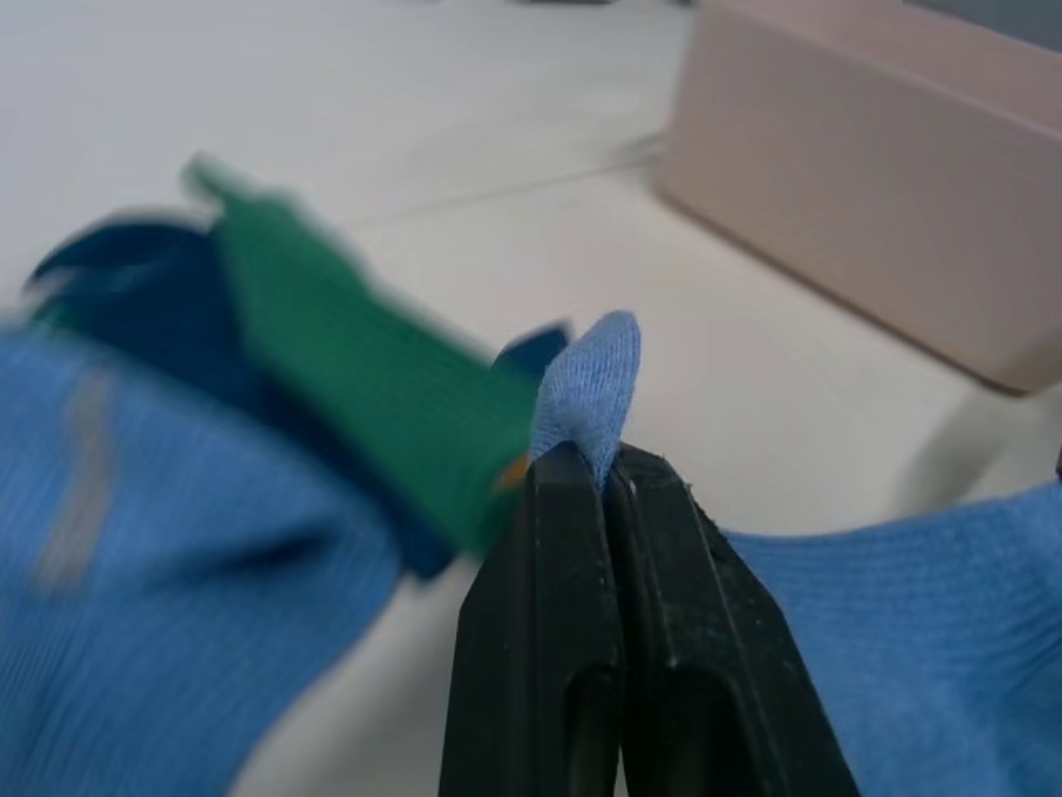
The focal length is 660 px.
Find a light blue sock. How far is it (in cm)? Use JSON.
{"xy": [588, 386], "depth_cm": 9.1}
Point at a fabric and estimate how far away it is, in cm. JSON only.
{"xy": [189, 572], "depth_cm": 13.4}
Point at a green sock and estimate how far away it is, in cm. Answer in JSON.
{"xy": [377, 377], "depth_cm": 16.4}
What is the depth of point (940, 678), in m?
0.129
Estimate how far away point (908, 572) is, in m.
0.135
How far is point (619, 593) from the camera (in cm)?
6.7
